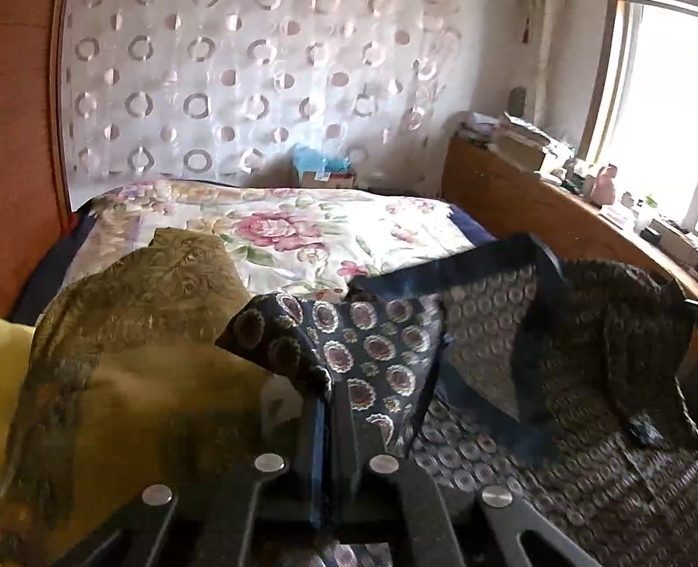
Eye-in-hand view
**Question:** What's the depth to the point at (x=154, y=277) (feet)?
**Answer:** ~0.9 feet

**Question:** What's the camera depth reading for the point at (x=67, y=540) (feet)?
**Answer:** ~0.3 feet

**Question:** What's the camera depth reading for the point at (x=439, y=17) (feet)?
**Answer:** ~5.5 feet

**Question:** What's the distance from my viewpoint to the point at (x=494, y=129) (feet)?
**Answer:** ~6.1 feet

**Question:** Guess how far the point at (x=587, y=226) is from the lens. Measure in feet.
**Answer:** ~4.5 feet

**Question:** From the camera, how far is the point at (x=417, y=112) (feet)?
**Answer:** ~6.6 feet

